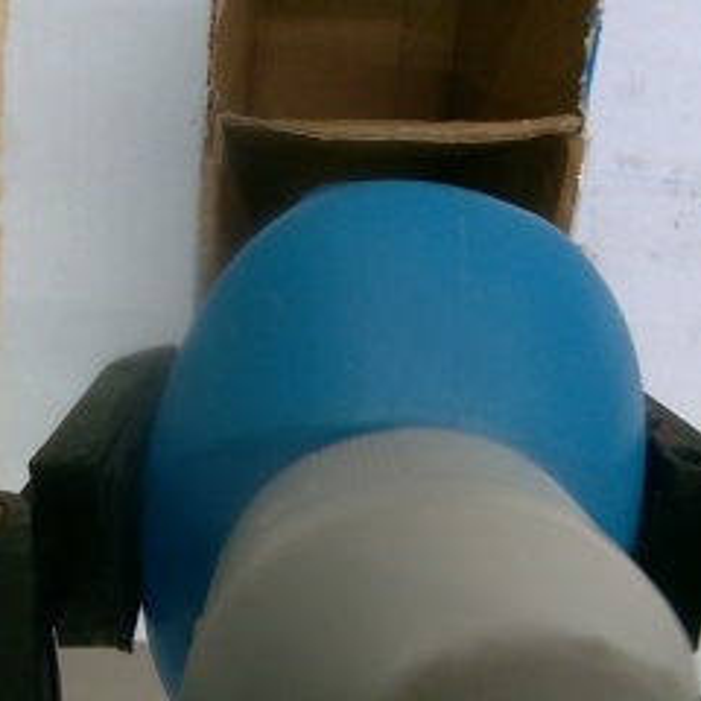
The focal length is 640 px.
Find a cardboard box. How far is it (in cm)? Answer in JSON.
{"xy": [372, 89], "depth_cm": 31.3}
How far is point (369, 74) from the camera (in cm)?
31.2
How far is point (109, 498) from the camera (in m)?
0.071
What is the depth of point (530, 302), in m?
0.073
